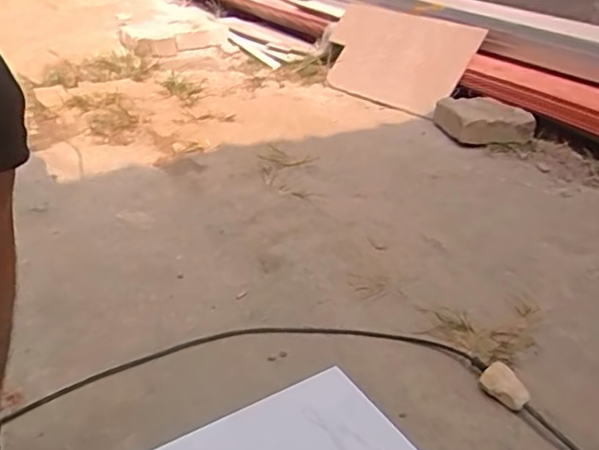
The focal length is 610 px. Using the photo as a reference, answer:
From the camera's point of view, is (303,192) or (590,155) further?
(590,155)

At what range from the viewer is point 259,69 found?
2.260 meters

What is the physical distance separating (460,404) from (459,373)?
0.063 meters

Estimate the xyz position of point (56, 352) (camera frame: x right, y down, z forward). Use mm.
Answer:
(-346, 183, 881)

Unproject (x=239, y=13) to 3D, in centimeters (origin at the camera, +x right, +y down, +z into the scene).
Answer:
(-26.7, -94.7, 273.3)

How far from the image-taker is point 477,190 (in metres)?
1.396

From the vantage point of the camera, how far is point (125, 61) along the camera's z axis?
7.116 feet

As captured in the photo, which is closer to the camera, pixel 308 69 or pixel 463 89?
pixel 463 89

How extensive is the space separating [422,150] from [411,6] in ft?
2.166

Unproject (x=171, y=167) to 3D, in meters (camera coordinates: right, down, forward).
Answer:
(-0.288, -0.130, 1.377)

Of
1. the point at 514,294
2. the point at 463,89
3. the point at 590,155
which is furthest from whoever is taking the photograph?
the point at 463,89

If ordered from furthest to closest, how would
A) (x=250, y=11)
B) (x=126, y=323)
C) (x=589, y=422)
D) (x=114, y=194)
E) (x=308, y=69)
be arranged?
1. (x=250, y=11)
2. (x=308, y=69)
3. (x=114, y=194)
4. (x=126, y=323)
5. (x=589, y=422)

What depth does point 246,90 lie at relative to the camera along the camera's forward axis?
205.1 cm

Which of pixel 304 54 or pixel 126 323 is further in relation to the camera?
pixel 304 54

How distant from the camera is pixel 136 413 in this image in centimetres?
80.8

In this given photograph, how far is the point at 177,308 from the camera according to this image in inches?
38.74

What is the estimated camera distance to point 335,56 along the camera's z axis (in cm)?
210.2

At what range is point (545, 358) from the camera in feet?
2.953

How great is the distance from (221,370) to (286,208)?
0.429 metres

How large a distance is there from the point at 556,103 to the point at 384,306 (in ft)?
2.575

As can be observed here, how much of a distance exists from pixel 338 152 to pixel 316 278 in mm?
586

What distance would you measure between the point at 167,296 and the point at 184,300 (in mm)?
29

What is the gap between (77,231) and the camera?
3.835 feet
